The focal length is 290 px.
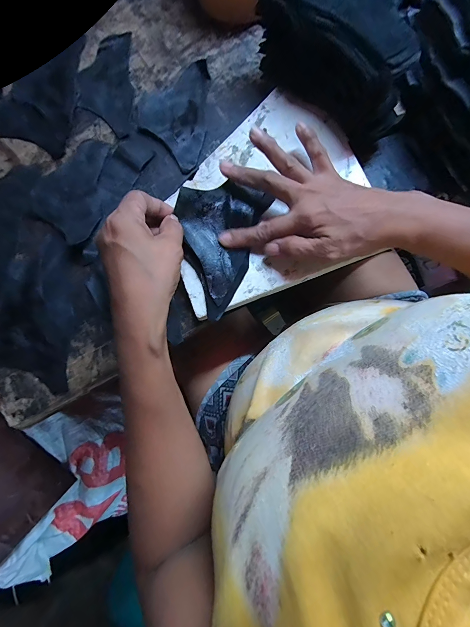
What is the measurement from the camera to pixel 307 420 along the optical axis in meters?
0.166

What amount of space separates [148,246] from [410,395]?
0.649ft

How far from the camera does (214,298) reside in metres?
0.283

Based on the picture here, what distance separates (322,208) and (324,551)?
0.772 feet

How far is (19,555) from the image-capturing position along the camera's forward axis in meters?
0.517

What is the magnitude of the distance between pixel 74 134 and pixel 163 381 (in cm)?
31.8

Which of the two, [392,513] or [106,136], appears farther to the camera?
[106,136]

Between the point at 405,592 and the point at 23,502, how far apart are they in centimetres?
64.2

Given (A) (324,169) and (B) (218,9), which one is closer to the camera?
(A) (324,169)

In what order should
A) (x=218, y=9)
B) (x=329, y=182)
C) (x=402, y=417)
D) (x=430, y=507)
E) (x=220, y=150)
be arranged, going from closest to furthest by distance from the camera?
(x=430, y=507)
(x=402, y=417)
(x=329, y=182)
(x=220, y=150)
(x=218, y=9)

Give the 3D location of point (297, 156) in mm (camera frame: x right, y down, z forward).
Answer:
(68, -169, 312)

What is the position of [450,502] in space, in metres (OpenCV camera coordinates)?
(0.082, 0.072, 0.110)

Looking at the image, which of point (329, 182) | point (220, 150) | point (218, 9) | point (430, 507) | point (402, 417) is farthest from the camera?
point (218, 9)

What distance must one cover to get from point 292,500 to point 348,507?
27 mm

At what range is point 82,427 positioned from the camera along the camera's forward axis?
1.805 feet

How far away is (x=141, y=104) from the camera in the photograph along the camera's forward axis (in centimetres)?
34.9

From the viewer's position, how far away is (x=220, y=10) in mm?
360

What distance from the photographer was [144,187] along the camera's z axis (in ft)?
1.093

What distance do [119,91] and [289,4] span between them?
0.210 metres

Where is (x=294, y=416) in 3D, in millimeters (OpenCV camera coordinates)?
(36, 63, 176)

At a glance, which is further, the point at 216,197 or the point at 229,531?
the point at 216,197

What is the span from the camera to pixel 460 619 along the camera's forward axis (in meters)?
0.102

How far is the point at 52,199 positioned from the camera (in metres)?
0.323
